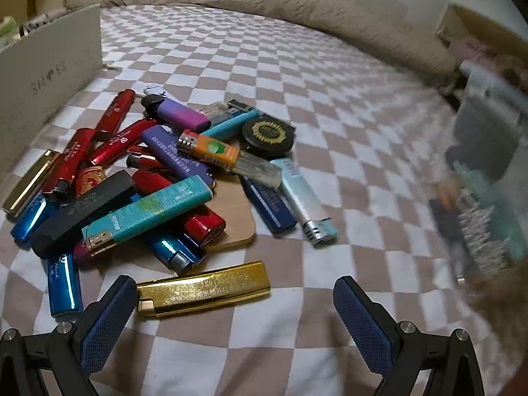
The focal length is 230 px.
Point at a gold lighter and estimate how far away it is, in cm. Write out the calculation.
Location: (202, 288)
Edge pixels: (199, 274), (206, 310)
Size in pixels = sqrt((206 - 199)**2 + (310 - 274)**2) = 37 px
True size ~ 2.0 cm
Depth = focal length * true size / size in pixels = 230 * 2.0 / 37 = 12.4 cm
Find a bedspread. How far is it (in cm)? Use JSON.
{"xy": [272, 66], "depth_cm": 34.7}
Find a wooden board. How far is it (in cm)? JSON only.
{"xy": [235, 216], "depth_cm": 15.4}
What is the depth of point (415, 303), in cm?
13.5
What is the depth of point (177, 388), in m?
0.09
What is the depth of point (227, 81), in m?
0.28
